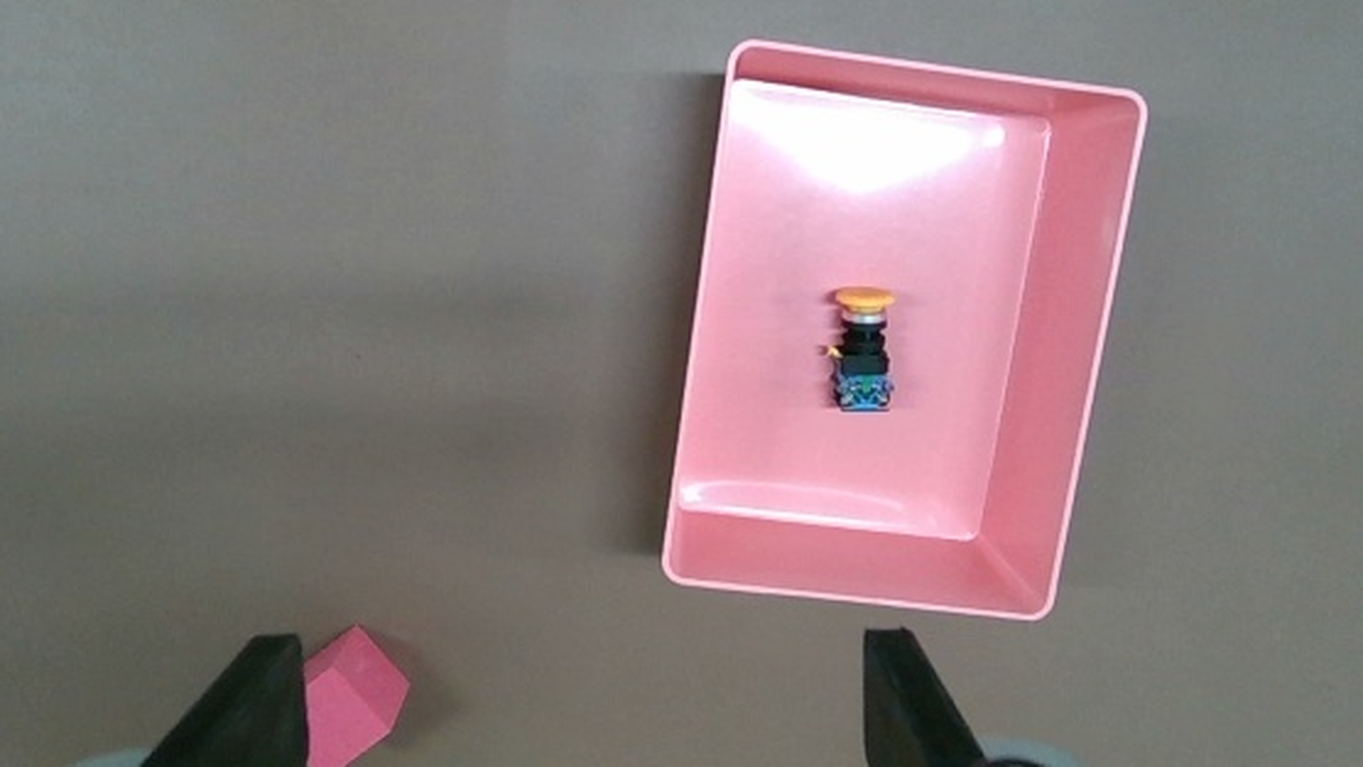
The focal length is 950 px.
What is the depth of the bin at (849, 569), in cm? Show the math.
True span ≈ 25.3 cm
Opposite edges: (695, 309), (1099, 363)
Span in pixels = √((1099 - 695)² + (363 - 309)²) = 408 px
Distance from the camera = focal length × true span / span in pixels = 950 × 25.3 / 408 = 58.9 cm
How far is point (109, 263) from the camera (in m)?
0.636
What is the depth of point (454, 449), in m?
0.659
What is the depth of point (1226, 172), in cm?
63.7
